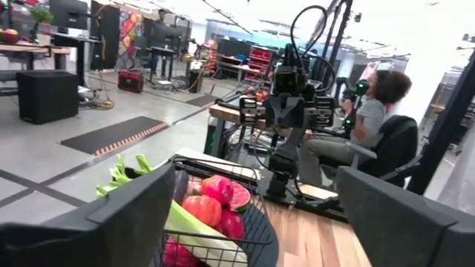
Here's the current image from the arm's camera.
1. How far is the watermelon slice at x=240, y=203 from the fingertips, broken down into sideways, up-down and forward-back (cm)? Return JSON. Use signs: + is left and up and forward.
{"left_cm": 0.9, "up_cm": -26.9, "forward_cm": 35.4}
